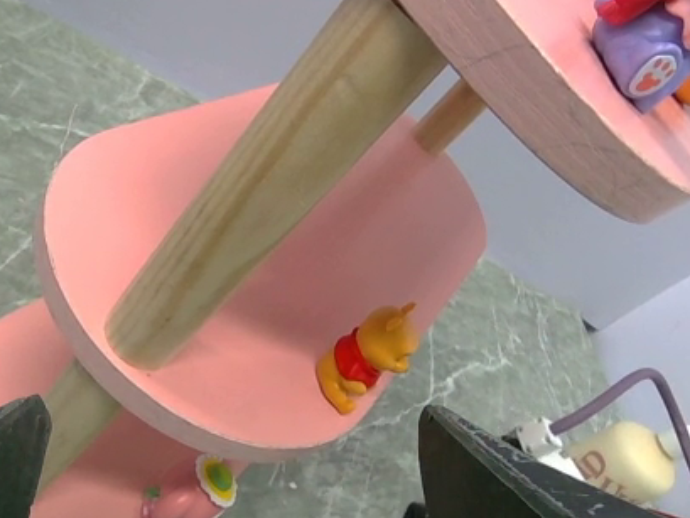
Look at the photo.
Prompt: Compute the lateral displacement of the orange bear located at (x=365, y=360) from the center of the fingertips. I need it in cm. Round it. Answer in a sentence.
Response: For the fingers to line up with the orange bear located at (x=365, y=360), the hand should shift 5 centimetres to the right.

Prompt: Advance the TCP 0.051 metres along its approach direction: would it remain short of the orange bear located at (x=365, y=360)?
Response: Yes

